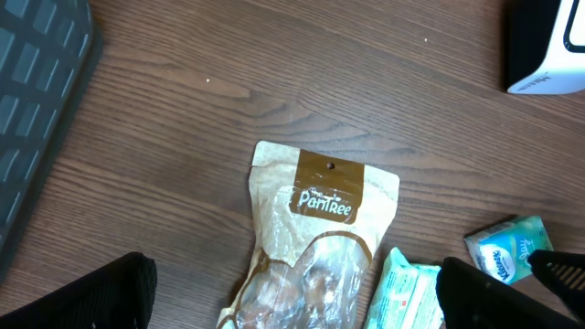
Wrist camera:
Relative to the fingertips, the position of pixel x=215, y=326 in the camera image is lower.
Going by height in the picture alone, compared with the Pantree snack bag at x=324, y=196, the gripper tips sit lower.
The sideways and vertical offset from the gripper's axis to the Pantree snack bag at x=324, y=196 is 3cm to the right and 8cm down.
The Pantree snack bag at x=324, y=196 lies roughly 19cm from the fingertips.
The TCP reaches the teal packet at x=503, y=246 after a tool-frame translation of 21cm to the right, 13cm down and 16cm forward.
